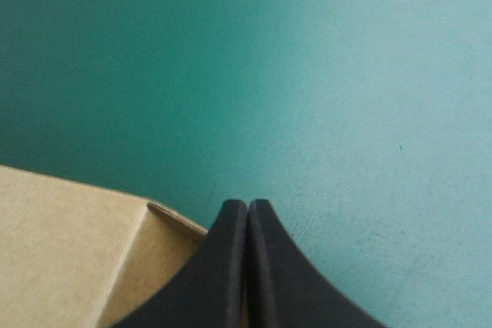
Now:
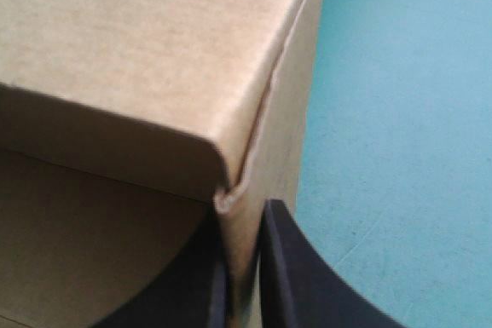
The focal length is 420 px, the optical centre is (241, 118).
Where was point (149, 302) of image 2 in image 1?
on the gripper
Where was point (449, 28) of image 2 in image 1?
[371, 1]
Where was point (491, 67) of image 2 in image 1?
[406, 44]
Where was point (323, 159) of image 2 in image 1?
[263, 178]
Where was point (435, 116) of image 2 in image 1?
[352, 115]
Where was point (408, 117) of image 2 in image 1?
[329, 122]
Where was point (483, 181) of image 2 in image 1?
[387, 176]
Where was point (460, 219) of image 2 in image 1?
[368, 214]
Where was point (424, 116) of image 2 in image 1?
[342, 117]
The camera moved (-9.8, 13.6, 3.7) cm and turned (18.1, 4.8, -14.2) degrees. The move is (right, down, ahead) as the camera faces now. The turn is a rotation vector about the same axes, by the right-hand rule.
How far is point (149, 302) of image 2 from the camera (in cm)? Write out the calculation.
In image 1: it moves with the camera, so can't triangulate
Estimated depth: about 7.0 cm
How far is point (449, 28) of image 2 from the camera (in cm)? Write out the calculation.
In image 1: (371, 1)
Lens distortion: small
Corrected for the turn = (371, 1) rotated by (-18.1, -4.8, 14.2) degrees = (338, 166)
Parallax in y = 166 - 28 = 138 px
Pixels from centre = 166 - 118 = 48 px
Depth = (focal length * move down - pixels from centre * move ahead) / parallax = (420 * 13.6 - 48 * 3.7) / 138 = (5712 - 177.6) / 138 = 5534.4 / 138 = 40.1 cm
